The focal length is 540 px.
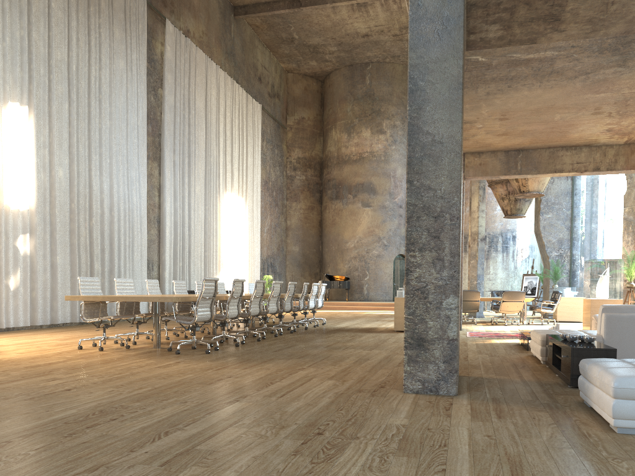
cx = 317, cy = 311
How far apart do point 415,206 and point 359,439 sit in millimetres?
2190

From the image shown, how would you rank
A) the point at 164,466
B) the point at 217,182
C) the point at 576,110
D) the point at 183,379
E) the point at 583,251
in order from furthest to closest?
1. the point at 583,251
2. the point at 217,182
3. the point at 576,110
4. the point at 183,379
5. the point at 164,466

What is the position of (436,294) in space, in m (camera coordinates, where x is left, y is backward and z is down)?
(-0.99, -4.51, -0.15)

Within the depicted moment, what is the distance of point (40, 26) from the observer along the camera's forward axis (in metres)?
11.2

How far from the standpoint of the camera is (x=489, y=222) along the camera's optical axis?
24.4 m

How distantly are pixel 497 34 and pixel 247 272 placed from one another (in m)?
17.4

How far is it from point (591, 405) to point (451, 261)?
4.90 feet

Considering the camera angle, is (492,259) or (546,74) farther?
(492,259)

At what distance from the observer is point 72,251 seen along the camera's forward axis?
12.2m

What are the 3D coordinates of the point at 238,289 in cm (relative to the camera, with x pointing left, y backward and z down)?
(121, -834, -35)

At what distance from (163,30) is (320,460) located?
16546mm

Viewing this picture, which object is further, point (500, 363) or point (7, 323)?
point (7, 323)

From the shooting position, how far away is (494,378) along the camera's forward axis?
5.42 metres

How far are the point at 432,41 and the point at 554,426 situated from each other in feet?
10.3

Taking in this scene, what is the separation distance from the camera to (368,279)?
2597cm

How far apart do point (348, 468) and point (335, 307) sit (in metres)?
21.2

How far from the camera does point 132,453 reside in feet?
9.34

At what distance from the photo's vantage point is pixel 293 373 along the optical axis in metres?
5.63

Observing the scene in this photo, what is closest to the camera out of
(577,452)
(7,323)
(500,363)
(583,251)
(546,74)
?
(577,452)

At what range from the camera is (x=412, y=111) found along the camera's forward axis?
4512 millimetres

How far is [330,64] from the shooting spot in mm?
25881

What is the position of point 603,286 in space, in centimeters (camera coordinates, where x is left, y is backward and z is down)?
(-1489, -2836, -133)

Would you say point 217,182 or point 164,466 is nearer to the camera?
point 164,466
